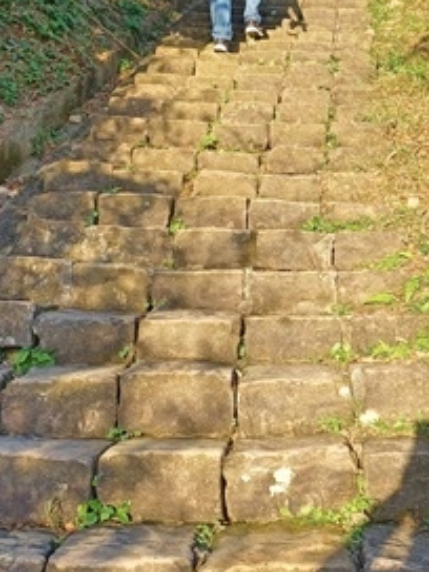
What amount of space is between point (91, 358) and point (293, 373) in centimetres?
80

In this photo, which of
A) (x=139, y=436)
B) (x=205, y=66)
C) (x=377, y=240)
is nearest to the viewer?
(x=139, y=436)

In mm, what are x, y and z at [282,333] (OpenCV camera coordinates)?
(270, 179, 3115)

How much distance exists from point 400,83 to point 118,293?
2718 mm

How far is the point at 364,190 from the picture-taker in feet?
12.8

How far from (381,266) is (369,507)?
3.59 feet

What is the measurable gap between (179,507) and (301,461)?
41 cm

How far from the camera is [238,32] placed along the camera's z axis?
6.53 metres

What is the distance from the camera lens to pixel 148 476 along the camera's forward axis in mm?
2680

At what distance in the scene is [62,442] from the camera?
9.41ft

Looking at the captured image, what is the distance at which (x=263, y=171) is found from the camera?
4239mm

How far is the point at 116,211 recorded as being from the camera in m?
3.82

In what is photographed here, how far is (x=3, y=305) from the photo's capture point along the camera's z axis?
332 centimetres

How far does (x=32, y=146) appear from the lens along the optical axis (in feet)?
15.4

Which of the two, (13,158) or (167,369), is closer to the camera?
(167,369)

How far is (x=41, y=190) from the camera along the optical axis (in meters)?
4.19

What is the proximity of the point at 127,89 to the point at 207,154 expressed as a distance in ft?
4.40

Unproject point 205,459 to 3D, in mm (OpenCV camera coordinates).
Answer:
(-22, 543, 2651)

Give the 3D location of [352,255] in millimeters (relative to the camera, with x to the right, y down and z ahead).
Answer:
(608, -134, 3439)

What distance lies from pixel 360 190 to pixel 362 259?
0.61 metres

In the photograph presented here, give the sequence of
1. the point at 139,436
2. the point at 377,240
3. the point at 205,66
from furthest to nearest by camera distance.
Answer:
the point at 205,66, the point at 377,240, the point at 139,436

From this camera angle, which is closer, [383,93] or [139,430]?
[139,430]
